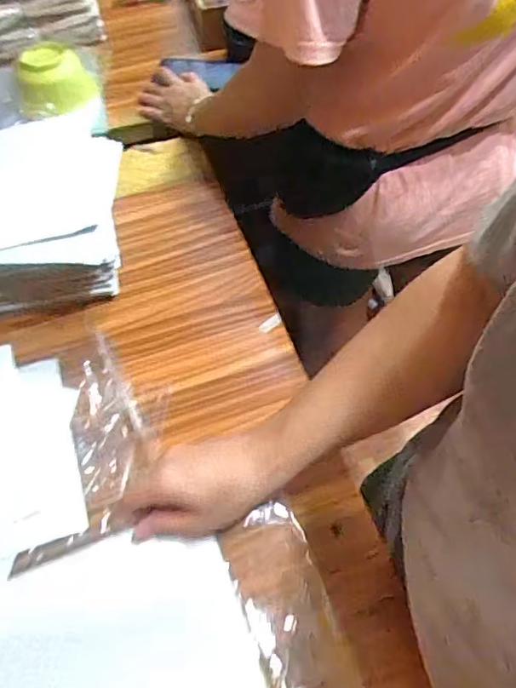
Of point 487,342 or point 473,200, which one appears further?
point 473,200

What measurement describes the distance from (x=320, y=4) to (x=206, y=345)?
355 millimetres

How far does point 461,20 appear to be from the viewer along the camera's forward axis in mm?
529

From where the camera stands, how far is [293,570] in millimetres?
483

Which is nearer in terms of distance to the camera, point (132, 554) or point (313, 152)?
point (132, 554)

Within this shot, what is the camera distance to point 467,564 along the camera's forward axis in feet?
1.08

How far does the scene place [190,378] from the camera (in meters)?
0.60

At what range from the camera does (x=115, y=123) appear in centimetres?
84.2

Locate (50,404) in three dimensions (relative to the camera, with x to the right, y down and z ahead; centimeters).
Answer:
(-21.9, 6.4, 57.8)

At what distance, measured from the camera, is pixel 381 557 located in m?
0.49

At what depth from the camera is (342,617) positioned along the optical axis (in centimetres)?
46.1

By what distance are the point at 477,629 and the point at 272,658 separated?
20.4cm

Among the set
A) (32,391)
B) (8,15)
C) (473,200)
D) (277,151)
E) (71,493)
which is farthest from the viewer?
(8,15)

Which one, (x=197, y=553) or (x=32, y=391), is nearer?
(x=197, y=553)

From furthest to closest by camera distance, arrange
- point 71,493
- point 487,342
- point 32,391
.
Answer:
1. point 32,391
2. point 71,493
3. point 487,342

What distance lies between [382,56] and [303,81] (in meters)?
0.08

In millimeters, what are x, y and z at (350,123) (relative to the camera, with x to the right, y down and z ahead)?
(108, -258, 638)

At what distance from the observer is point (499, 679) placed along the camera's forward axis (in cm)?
27.9

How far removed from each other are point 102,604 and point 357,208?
0.56 meters

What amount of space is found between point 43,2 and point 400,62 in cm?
63.1

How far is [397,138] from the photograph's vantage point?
2.182ft

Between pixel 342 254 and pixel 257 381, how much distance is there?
1.009ft

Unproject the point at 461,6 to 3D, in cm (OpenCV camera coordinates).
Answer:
(19.2, -31.8, 51.5)
